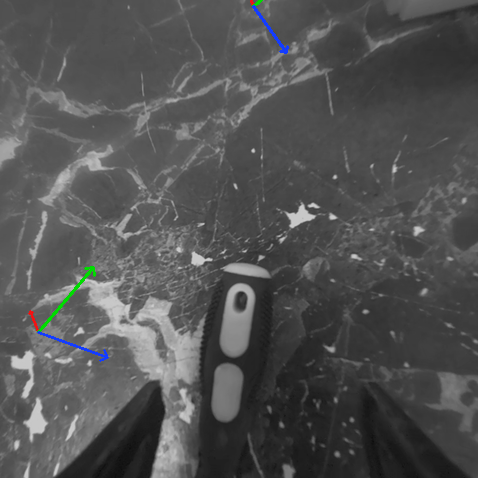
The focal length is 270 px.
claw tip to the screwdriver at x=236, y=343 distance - 2cm
